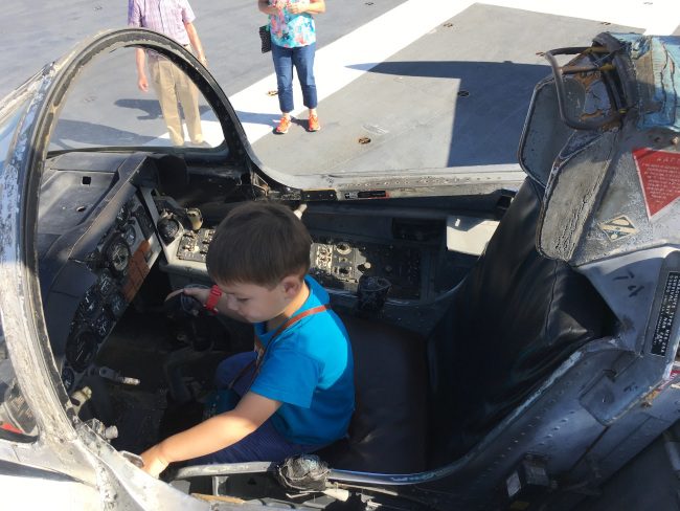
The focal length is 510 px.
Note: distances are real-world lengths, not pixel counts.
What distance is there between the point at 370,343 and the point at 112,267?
3.03 feet

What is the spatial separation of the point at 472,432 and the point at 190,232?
1.50 meters

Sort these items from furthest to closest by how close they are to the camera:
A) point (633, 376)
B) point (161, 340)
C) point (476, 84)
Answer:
point (476, 84) > point (161, 340) > point (633, 376)

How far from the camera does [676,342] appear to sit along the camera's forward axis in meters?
0.98

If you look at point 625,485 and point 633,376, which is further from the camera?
point 625,485

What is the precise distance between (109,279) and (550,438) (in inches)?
56.7

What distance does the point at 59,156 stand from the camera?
2020 mm

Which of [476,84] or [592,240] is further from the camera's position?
[476,84]

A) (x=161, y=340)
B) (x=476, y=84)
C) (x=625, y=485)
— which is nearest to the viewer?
(x=625, y=485)

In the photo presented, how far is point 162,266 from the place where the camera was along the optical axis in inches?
88.4

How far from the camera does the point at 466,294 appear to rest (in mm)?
1671

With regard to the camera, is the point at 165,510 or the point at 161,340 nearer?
the point at 165,510

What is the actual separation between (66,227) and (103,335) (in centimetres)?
37

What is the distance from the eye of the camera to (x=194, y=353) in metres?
2.02

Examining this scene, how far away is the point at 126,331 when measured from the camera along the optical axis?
2.49 metres

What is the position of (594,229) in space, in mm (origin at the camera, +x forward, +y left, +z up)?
(1061, -527, 53)

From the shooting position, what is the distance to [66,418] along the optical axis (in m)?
1.06

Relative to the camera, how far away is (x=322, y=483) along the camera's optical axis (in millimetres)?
1345

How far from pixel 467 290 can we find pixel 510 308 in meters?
0.31

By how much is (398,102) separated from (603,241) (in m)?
3.86

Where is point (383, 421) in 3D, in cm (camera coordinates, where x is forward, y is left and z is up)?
(157, -13, -51)

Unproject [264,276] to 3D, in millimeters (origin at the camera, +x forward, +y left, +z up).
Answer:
(1196, 177, -50)

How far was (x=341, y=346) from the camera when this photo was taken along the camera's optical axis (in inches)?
54.0
